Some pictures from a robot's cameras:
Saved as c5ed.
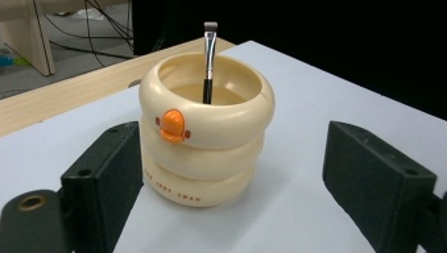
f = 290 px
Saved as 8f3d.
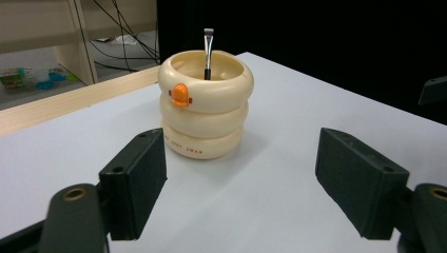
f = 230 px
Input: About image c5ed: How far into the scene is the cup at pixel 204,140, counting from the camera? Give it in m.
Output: 0.188 m or so.
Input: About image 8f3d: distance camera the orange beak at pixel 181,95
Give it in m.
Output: It's roughly 0.212 m from the lens.
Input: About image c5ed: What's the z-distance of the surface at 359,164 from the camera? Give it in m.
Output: Roughly 0.086 m from the viewpoint.
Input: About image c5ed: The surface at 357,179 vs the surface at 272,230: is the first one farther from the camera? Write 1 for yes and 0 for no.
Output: 0
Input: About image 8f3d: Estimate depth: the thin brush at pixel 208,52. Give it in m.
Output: That's 0.268 m.
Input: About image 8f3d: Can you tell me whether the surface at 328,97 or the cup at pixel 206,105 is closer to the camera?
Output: Looks like the cup at pixel 206,105.
